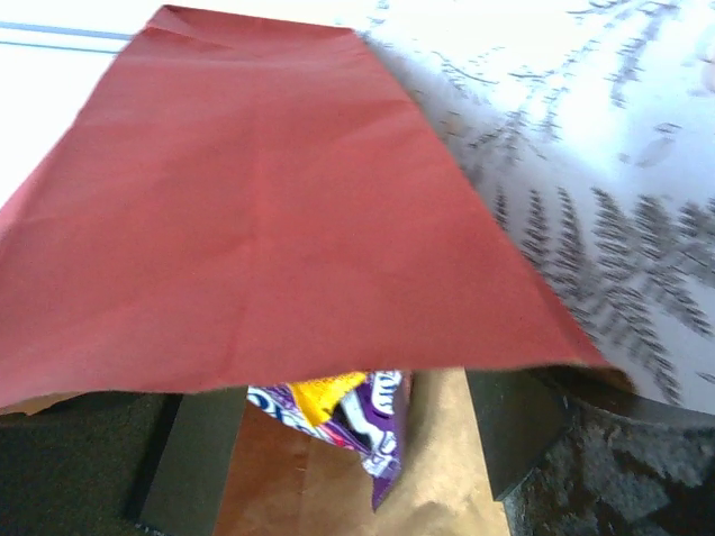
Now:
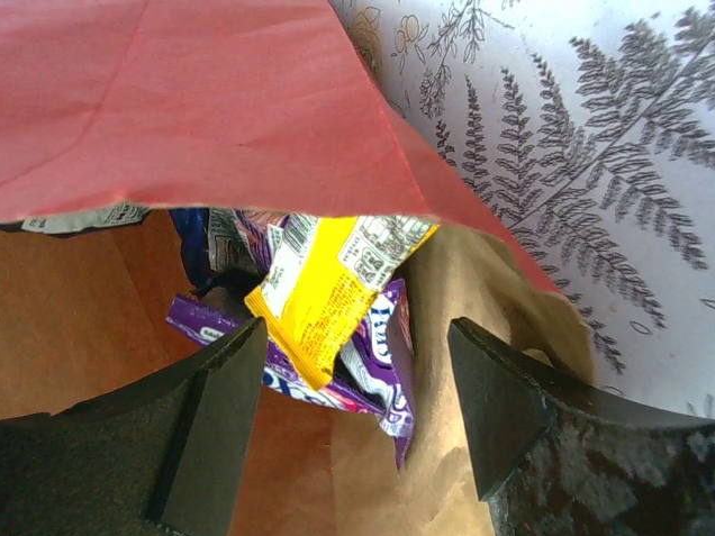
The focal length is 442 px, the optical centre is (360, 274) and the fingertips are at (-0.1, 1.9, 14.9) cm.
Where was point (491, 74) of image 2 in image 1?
[521, 190]
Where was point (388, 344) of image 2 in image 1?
[392, 398]
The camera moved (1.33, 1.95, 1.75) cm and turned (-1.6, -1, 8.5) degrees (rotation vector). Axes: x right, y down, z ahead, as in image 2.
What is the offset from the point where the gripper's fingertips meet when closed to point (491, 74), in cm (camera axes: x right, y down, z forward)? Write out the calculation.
Same point in image 1: (521, 190)
Lens distortion: small
With the camera's turn undone = (521, 190) rotated by (1.6, 1, -8.5) degrees = (516, 153)
Disparity in y = 153 − 74 = 79 px
Pixels from centre = 153 − 274 = -121 px
Depth = (focal length × move down − pixels from centre × move ahead) / disparity = (442 × 1.95 − (-121) × 1.75) / 79 = (861.9 − (-211.75)) / 79 = 1073.65 / 79 = 13.6 cm
Right of the camera = (x − centre x) × depth / focal length = (491 − 360) × 13.6 / 442 = 4.0 cm
Down from the camera = (y − centre y) × depth / focal length = (74 − 274) × 13.6 / 442 = -6.2 cm
Offset = (right, down, depth) − fingertips = (4.0, -6.2, 13.6) − (-0.1, 1.9, 14.9) = (4.1, -8.1, -1.3) cm
Is that point where the fingertips would close? no
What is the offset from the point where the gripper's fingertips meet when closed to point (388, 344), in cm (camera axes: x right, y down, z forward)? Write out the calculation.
Same point in image 1: (392, 398)
Lens distortion: small
With the camera's turn undone = (392, 398) rotated by (1.6, 1, -8.5) degrees = (416, 378)
Disparity in y = 378 − 344 = 34 px
Pixels from centre = 378 − 274 = 104 px
Depth = (focal length × move down − pixels from centre × move ahead) / disparity = (442 × 1.95 − 104 × 1.75) / 34 = (861.9 − 182) / 34 = 679.9 / 34 = 20.0 cm
Right of the camera = (x − centre x) × depth / focal length = (388 − 360) × 20.0 / 442 = 1.3 cm
Down from the camera = (y − centre y) × depth / focal length = (344 − 274) × 20.0 / 442 = 3.2 cm
Offset = (right, down, depth) − fingertips = (1.3, 3.2, 20.0) − (-0.1, 1.9, 14.9) = (1.4, 1.3, 5.1) cm
Is that point where the fingertips would close? no
